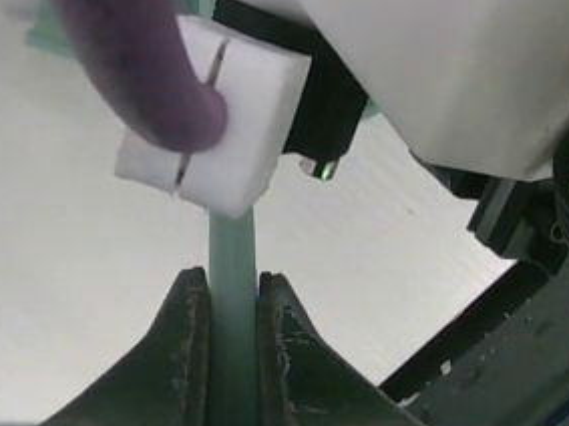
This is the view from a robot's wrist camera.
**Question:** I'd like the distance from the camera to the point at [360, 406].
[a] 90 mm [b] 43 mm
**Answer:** [a]

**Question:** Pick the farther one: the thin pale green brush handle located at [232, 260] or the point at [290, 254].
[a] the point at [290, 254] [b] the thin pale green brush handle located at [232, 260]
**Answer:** [a]

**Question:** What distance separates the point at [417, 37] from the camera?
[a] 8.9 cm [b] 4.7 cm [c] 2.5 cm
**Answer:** [a]

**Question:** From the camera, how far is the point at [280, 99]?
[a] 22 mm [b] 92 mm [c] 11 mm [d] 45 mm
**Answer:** [b]

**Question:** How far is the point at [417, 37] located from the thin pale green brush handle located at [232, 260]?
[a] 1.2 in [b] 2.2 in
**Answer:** [b]

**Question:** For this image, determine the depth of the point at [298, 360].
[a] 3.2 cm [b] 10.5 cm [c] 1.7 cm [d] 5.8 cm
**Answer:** [b]

